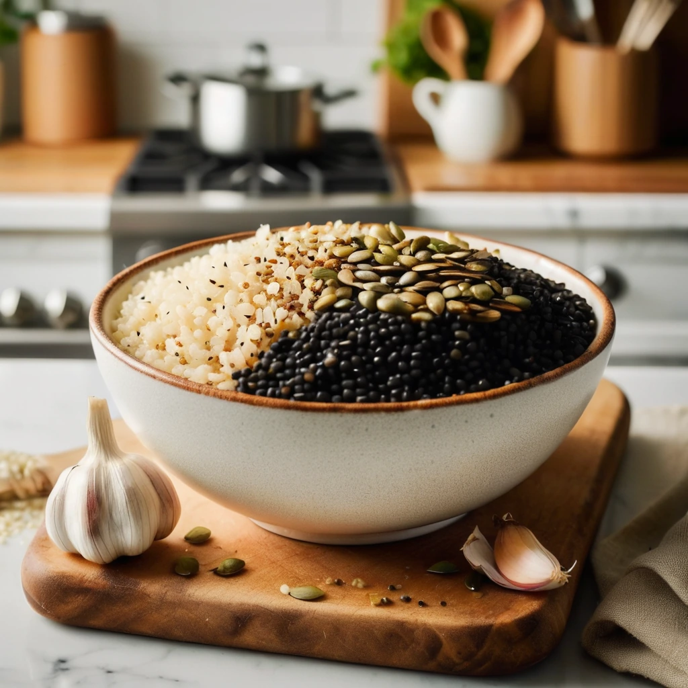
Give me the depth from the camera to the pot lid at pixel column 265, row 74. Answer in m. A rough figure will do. About 2.4 meters.
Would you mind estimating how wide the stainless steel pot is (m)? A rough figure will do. About 0.2 meters.
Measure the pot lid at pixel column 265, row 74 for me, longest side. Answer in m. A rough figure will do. About 0.2 meters.
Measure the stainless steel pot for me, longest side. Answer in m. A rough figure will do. About 0.3 meters.
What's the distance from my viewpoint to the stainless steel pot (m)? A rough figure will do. About 2.3 meters.
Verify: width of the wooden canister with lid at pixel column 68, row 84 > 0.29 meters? No.
